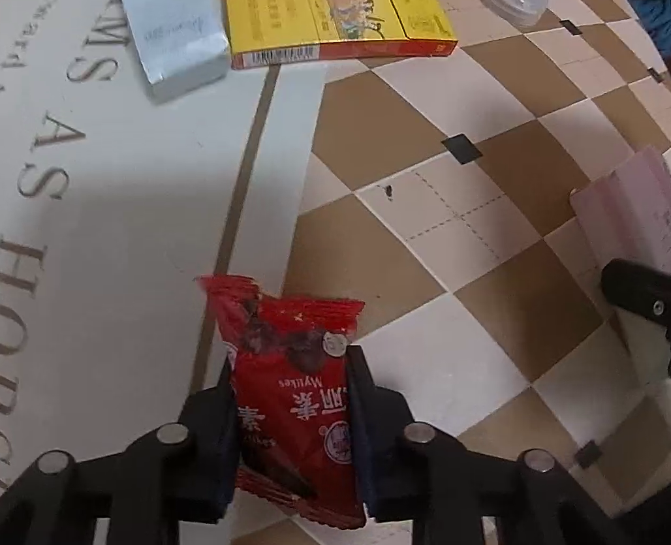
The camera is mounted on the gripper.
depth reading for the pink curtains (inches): Not in frame.
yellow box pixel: [335, 8]
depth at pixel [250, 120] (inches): 5.8
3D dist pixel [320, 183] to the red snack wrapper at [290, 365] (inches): 3.0
